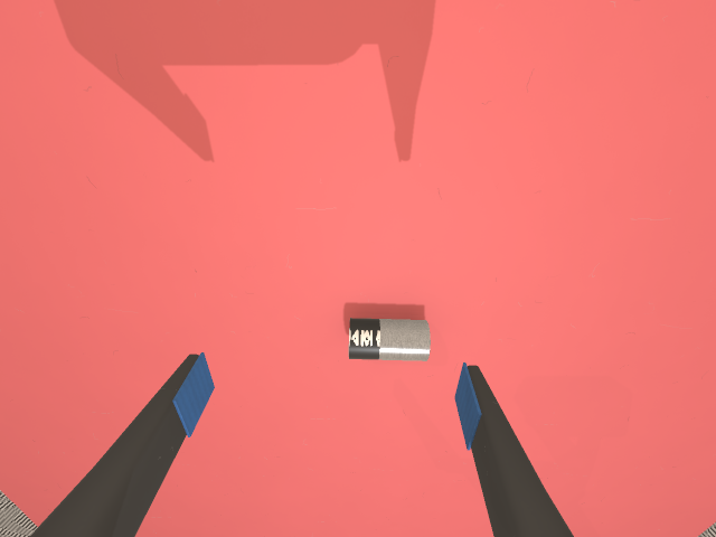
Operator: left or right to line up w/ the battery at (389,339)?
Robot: I'm going with right.
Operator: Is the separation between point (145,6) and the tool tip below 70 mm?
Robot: no
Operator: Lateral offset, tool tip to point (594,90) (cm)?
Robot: Close to 11 cm to the right.
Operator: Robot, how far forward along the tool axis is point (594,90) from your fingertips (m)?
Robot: 0.10 m.
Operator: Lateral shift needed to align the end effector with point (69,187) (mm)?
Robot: 151 mm to the left.
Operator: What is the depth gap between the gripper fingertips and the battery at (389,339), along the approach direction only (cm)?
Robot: Looks like 8 cm.
